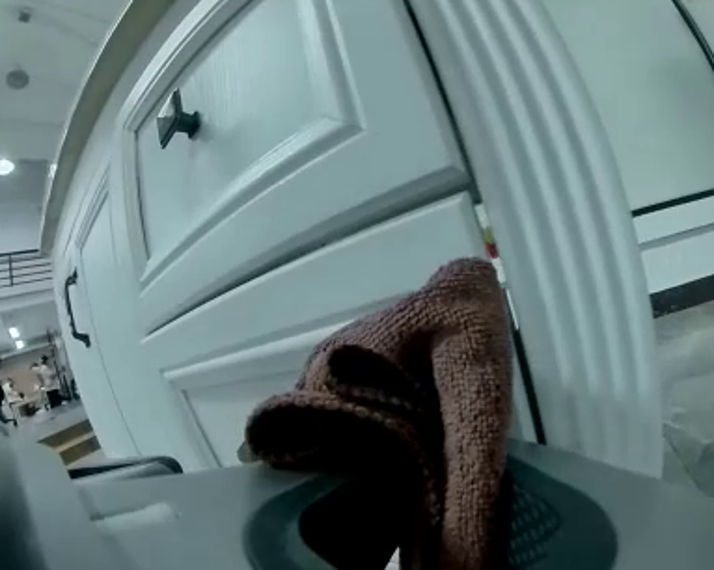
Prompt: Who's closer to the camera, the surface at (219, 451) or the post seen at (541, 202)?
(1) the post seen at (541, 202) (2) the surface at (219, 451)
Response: (1)

